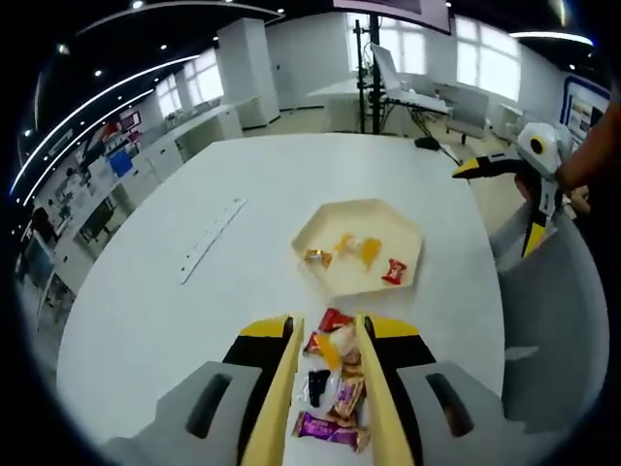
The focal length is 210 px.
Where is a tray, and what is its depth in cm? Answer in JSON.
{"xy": [365, 217], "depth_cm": 39.9}
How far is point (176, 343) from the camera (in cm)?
24.1
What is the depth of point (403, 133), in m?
2.531
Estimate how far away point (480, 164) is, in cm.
23.5
